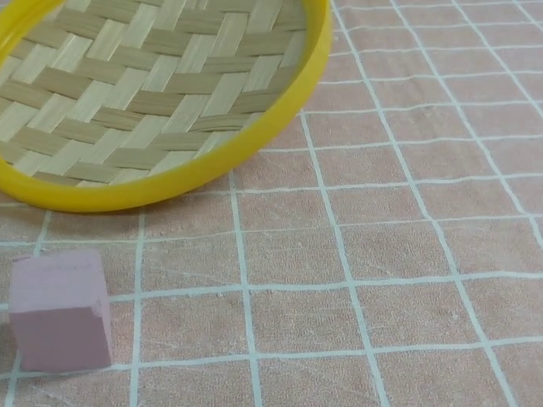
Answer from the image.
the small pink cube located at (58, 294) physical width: 36 millimeters
